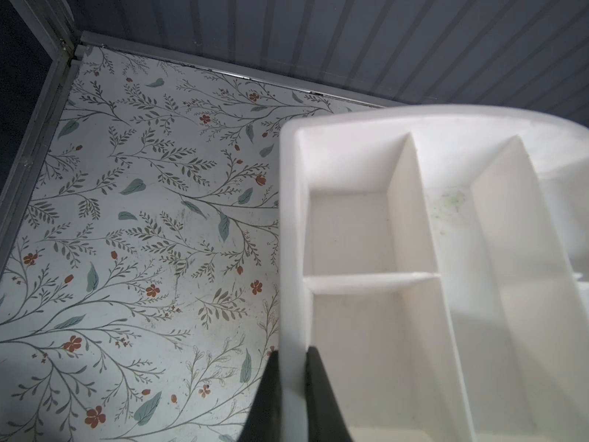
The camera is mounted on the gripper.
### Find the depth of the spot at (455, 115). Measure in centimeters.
13.2

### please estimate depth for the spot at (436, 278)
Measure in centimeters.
11.9

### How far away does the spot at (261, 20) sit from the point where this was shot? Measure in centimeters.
39.1

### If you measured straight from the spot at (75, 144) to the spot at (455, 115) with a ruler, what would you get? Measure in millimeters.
437

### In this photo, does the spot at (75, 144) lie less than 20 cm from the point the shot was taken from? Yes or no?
no

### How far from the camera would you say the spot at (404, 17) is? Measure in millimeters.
385

